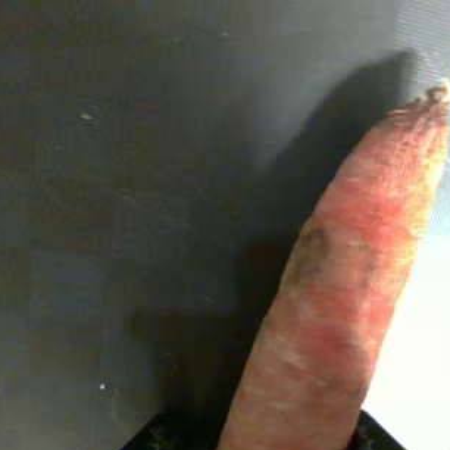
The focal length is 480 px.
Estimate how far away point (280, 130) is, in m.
0.076
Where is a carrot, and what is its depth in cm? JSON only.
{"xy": [290, 425], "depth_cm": 6.9}
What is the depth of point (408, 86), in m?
0.076
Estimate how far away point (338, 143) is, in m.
0.078
